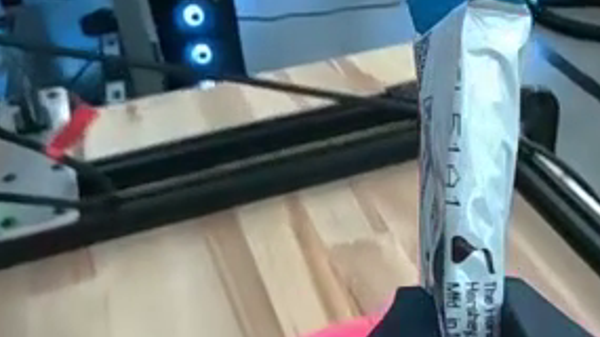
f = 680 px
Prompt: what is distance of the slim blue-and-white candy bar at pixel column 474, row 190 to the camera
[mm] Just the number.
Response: 93

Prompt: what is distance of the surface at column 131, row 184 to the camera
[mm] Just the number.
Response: 503

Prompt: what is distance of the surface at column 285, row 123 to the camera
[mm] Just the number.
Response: 534

